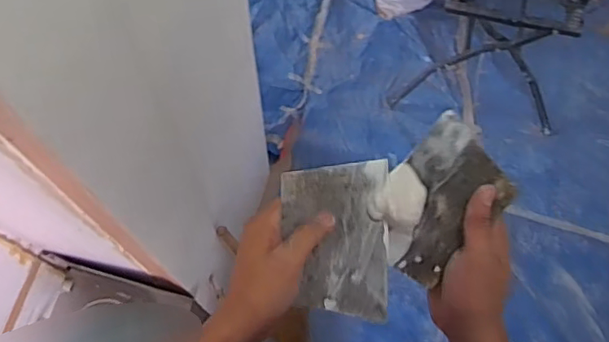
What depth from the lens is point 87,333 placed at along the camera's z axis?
1.478 m

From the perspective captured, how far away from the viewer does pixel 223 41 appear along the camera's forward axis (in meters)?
1.192

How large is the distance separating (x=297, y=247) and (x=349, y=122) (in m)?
1.942

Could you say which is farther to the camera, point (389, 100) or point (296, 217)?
point (389, 100)

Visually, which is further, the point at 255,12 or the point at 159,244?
the point at 255,12

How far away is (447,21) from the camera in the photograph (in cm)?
254.8

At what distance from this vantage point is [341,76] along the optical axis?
2442mm

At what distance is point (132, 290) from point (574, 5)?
1.621 metres

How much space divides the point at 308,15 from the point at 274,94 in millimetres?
446

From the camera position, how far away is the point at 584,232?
2.169 m

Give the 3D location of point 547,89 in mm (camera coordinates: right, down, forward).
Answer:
(1060, -357, 2514)

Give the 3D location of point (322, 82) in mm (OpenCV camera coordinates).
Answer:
(78, -374, 2438)

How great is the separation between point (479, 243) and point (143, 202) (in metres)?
0.633

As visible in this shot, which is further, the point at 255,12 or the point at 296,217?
the point at 255,12

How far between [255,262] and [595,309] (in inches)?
78.30

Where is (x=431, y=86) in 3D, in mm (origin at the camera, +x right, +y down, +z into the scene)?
(547, -362, 2473)

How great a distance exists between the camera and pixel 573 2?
187.5cm

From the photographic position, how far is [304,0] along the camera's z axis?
263.4 centimetres

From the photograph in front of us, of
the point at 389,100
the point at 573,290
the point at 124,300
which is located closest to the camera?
the point at 124,300

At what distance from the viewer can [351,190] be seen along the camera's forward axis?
0.524 meters

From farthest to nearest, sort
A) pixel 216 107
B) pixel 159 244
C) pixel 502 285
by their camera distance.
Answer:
pixel 216 107
pixel 159 244
pixel 502 285

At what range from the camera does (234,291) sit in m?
0.489

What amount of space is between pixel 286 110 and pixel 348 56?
1.248 ft
